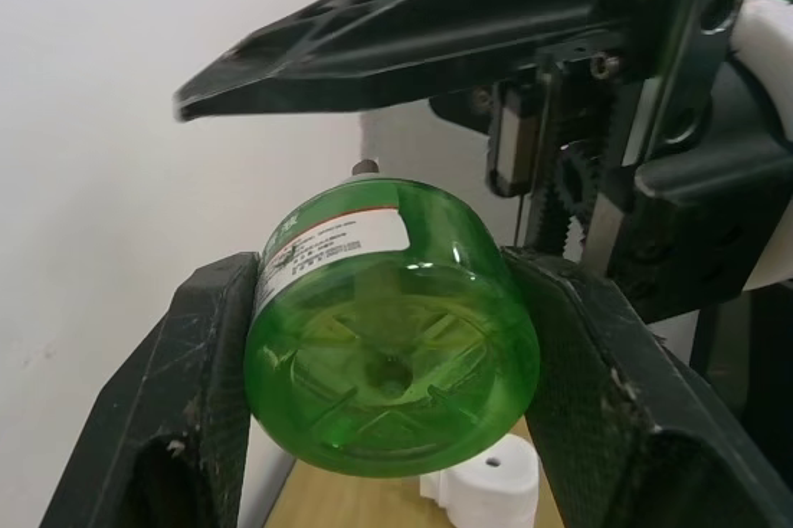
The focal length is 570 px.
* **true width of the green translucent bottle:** 3.9 cm
